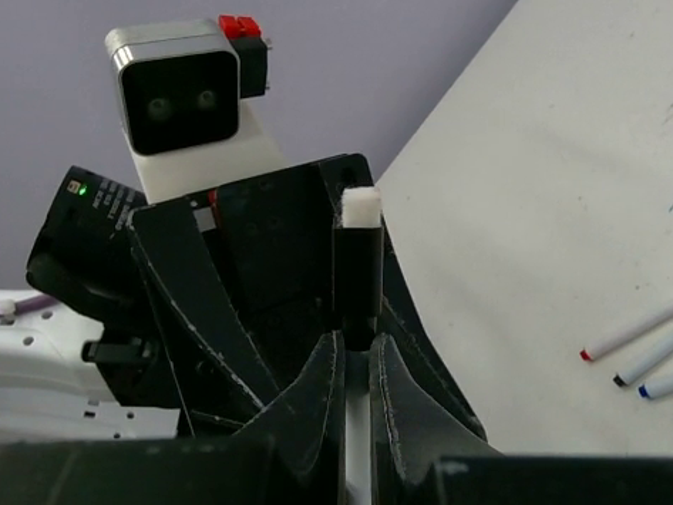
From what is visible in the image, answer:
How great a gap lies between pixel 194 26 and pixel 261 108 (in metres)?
0.47

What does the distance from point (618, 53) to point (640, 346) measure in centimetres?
28.5

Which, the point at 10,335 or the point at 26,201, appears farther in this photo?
the point at 26,201

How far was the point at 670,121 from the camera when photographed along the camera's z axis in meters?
0.42

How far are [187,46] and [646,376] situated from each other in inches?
12.84

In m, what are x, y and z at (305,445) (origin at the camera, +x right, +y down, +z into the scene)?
(-0.004, 0.027, 0.077)

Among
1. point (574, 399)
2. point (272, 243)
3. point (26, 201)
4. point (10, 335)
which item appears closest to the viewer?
point (272, 243)

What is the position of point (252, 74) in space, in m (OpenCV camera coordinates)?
(-0.032, -0.068, 0.215)

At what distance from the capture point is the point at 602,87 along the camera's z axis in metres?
0.49

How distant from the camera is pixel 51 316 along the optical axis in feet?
1.11

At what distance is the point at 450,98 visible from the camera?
0.67m

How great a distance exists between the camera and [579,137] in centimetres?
48.1

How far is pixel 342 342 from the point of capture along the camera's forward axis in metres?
0.13

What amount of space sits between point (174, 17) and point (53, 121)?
16.9 cm

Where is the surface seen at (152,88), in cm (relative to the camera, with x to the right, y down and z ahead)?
(-6.4, -5.7, 19.7)

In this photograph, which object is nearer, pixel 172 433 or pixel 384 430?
pixel 384 430

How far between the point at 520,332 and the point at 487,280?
0.216 ft

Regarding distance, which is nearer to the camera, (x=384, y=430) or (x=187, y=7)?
(x=384, y=430)

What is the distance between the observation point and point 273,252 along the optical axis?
21.5 cm

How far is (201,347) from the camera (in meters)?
0.17

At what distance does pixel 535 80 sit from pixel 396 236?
0.718 feet

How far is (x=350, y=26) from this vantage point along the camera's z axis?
2.142ft

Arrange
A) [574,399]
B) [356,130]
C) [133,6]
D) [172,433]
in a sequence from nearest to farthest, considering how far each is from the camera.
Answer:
[574,399] < [172,433] < [133,6] < [356,130]
